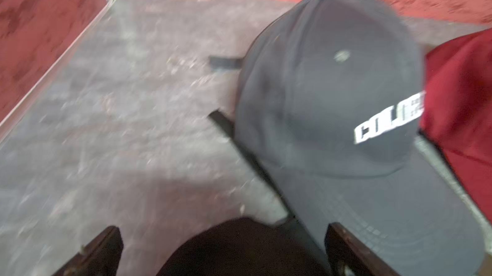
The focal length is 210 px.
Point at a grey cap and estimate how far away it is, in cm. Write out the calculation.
Location: (329, 108)
Endpoints: (292, 212), (422, 109)
Apparent size = √((422 - 292)² + (212 - 109)²) = 166 px
True size ≈ 12.2 cm
Distance from the camera = focal length · true size / apparent size = 210 · 12.2 / 166 = 15.4 cm
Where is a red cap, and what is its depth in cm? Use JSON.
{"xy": [464, 81], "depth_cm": 19.9}
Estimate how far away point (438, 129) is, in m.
0.216
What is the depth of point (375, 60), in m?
0.150
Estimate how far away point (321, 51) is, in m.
0.156
